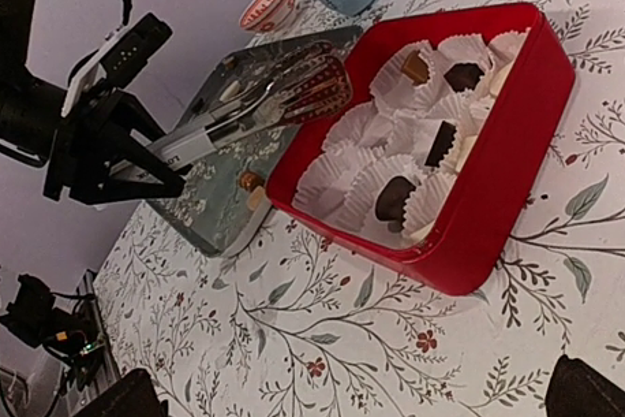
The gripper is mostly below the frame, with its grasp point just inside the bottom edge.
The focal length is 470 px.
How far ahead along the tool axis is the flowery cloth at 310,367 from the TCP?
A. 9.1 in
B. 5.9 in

B

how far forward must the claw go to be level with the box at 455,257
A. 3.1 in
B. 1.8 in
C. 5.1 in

C

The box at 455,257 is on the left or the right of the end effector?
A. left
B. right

B

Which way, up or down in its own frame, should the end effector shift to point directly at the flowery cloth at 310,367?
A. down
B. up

A

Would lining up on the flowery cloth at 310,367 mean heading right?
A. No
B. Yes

A

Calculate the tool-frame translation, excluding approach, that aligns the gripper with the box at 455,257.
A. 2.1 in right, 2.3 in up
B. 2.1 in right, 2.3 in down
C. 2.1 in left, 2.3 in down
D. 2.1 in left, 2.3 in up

B

